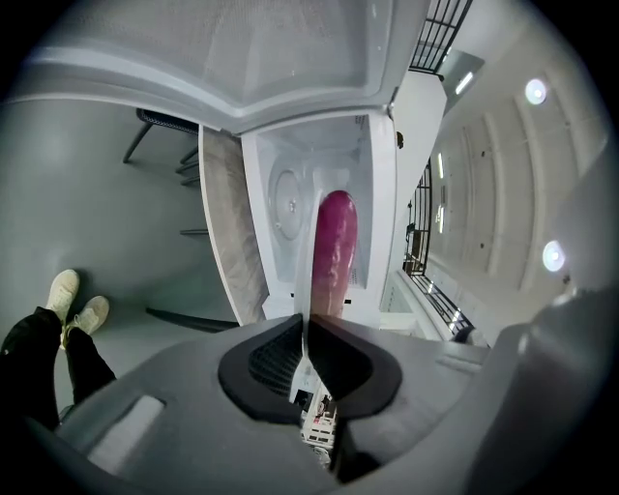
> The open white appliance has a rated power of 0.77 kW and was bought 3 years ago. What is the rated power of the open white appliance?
Its rated power is 0.77 kW.
> what is distance of the spot at (397,280) to the camera
~3912 mm
> I want to know how far the spot at (264,150) is from the camera.
~213 mm
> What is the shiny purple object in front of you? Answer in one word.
Eggplant
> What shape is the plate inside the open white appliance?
Round, like a disc
> Which one is closer up, the eggplant at (334,252) or the spot at (177,212)?
the eggplant at (334,252)
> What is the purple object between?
Your gripper's two jaws
